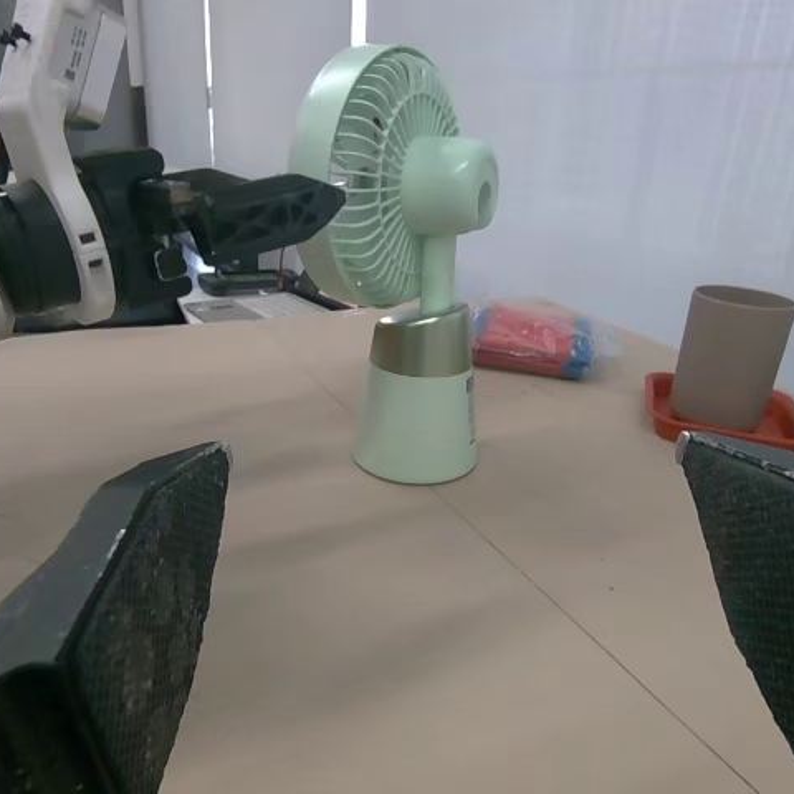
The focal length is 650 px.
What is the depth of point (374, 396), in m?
0.403
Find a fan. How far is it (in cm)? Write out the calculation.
Position in the image: (411, 283)
Edge pixels: (393, 47), (393, 480)
Size in pixels = 480 - 47 = 433 px
True size ≈ 23.8 cm
Distance = focal length · true size / size in pixels = 650 · 23.8 / 433 = 35.7 cm
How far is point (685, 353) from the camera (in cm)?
49.4
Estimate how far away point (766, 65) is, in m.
0.702
